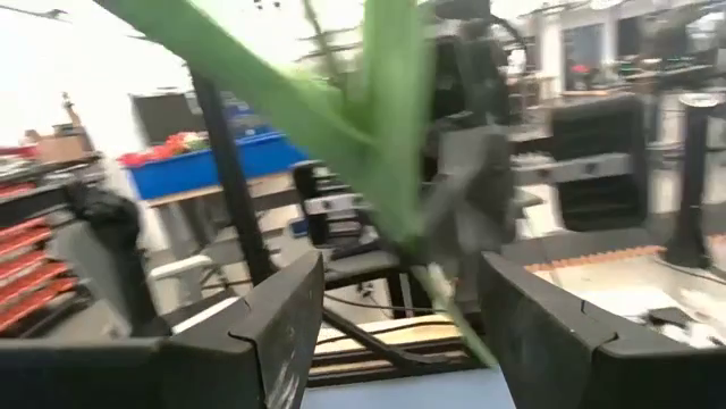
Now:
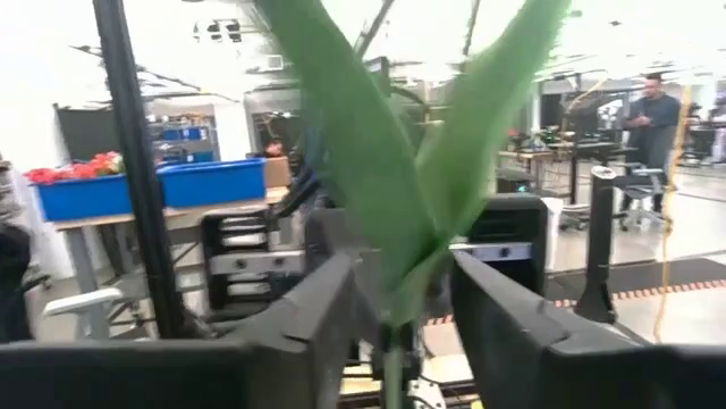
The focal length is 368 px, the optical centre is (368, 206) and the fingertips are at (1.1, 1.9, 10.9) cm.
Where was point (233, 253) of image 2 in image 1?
[323, 196]
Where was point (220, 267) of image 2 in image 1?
[313, 209]
